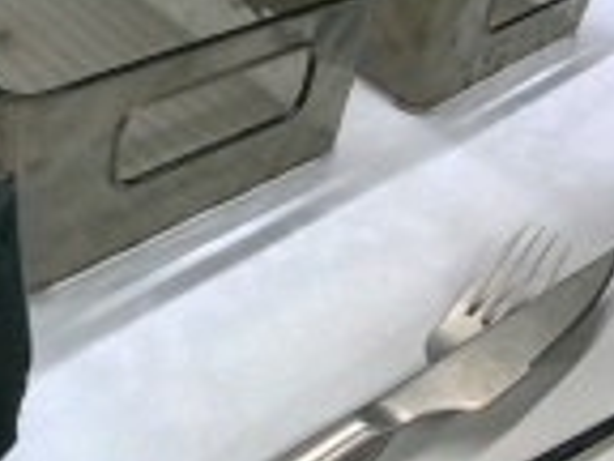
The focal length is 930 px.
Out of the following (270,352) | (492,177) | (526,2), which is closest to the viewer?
(270,352)

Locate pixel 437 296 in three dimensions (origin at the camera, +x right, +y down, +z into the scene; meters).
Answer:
(0.044, 0.022, 0.318)

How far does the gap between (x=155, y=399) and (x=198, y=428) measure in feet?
0.050

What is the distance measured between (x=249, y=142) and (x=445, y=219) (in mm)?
84

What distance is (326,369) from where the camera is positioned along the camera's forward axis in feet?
0.937

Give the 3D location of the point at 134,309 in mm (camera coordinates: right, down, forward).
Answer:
(-53, 24, 288)

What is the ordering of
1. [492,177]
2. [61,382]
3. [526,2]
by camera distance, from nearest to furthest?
[61,382], [492,177], [526,2]

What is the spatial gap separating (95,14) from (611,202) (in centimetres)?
23.6

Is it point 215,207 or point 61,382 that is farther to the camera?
point 215,207

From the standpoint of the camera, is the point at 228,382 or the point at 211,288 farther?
the point at 211,288

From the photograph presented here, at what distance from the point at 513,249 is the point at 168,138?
0.136 meters

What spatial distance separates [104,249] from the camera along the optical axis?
29.3cm

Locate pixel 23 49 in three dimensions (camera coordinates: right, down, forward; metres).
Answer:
(-0.117, -0.075, 0.373)

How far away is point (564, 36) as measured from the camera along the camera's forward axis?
1.581 feet

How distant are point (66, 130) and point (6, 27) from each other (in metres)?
0.163

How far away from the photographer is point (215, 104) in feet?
1.210

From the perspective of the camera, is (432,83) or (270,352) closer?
(270,352)

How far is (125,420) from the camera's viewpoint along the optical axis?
0.258 metres

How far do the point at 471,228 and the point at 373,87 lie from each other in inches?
3.67

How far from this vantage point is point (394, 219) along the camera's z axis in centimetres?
34.5

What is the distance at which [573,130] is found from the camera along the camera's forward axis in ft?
1.372

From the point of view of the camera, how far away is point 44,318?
27.9cm

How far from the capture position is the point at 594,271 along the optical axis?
0.315 metres
